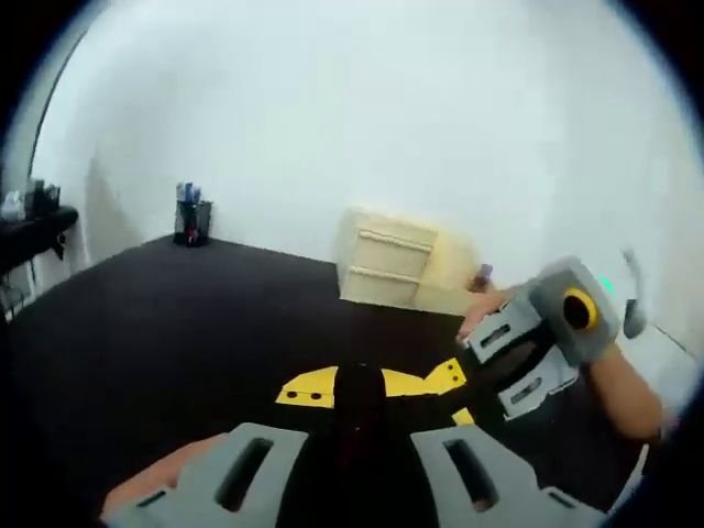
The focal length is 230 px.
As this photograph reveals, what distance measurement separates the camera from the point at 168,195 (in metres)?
0.468

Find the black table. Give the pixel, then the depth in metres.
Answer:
(165, 330), 0.181 metres

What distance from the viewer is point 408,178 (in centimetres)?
55.1

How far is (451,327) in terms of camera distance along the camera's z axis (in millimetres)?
380

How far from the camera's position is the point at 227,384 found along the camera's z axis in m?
0.157

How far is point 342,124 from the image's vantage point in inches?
19.31

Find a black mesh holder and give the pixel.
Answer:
(193, 220)

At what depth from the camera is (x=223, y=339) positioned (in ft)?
0.691

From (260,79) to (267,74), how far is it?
0.025 metres

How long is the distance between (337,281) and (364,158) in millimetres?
298

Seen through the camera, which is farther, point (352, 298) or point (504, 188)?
point (504, 188)

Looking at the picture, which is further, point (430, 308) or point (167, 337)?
point (430, 308)

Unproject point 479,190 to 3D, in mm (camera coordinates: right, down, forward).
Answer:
(353, -211, 581)

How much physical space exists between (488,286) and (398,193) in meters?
0.313

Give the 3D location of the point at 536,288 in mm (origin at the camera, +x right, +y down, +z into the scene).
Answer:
(124, 17, 125)

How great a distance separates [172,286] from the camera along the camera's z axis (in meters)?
0.263

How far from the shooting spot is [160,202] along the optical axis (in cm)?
46.7

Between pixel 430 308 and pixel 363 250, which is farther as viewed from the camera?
pixel 430 308

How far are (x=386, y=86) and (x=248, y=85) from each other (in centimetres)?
36.0
